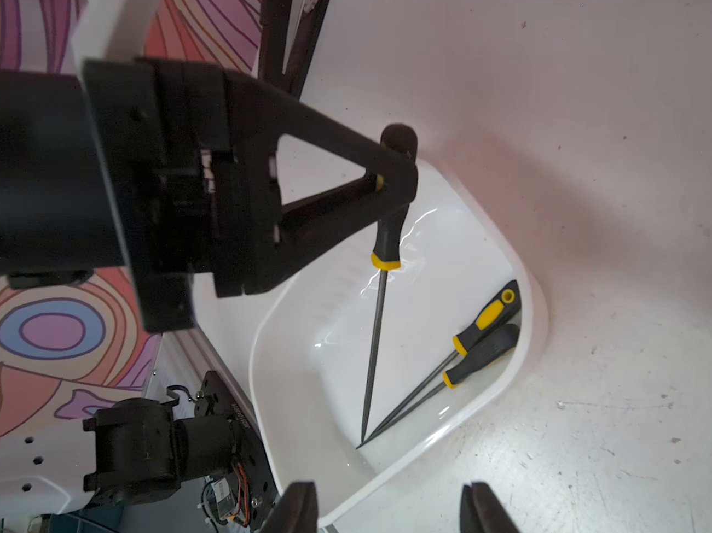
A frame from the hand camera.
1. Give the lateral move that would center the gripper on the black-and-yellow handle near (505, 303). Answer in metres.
right: 0.071 metres
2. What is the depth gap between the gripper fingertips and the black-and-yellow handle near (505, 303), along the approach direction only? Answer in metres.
0.150 metres
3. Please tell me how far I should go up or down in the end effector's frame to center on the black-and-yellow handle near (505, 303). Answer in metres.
down: 0.024 metres
